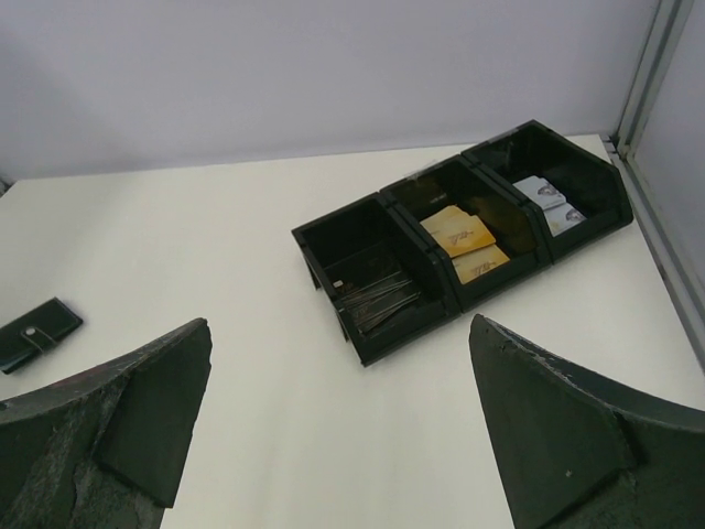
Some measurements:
The spot at (202, 137) — depth? (Unit: cm) Round it. Answer: 78 cm
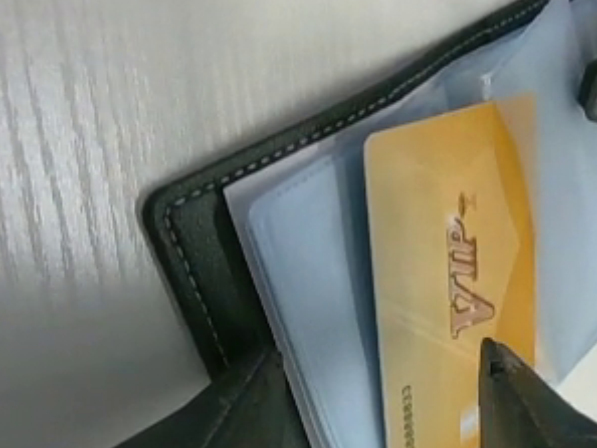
The spot at (149, 402) — depth? (Unit: cm) Round it. Answer: 14 cm
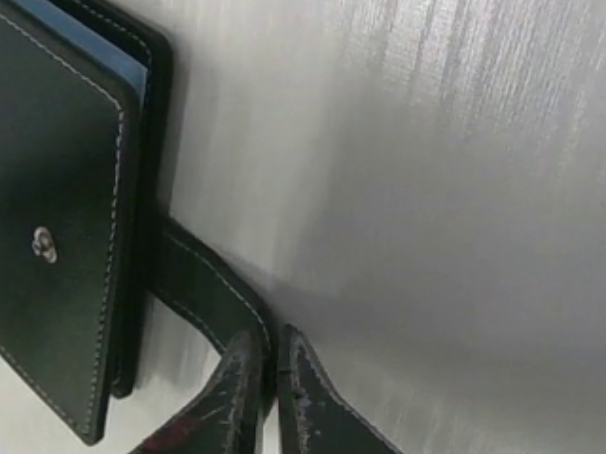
The spot at (510, 226) — depth? (Unit: cm) Round it. Answer: 12 cm
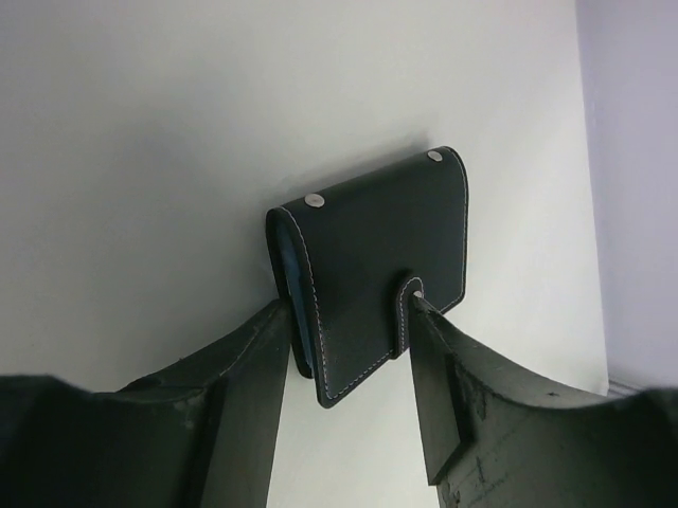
The spot at (313, 125) — depth? (Unit: cm) Round it. Answer: 15 cm
